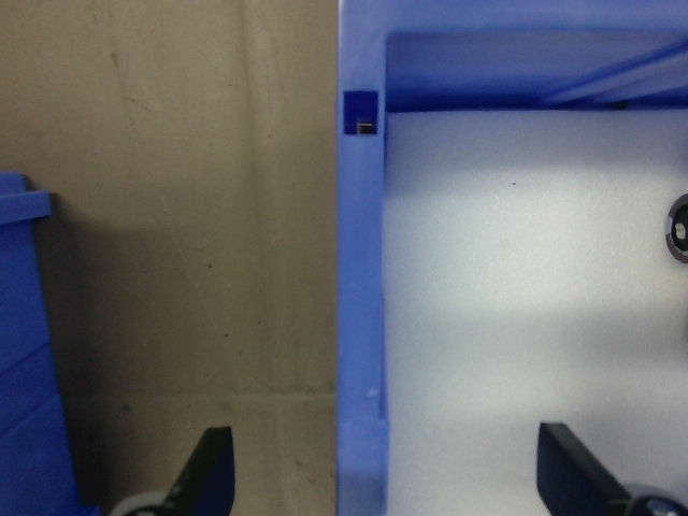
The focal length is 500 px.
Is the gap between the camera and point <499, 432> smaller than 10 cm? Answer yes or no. No.
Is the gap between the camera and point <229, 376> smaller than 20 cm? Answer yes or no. No.
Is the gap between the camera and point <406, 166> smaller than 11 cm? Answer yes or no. No.
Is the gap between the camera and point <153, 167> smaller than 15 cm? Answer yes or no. No.
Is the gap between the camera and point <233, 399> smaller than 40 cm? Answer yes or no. Yes.
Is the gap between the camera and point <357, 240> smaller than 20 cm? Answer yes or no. Yes.
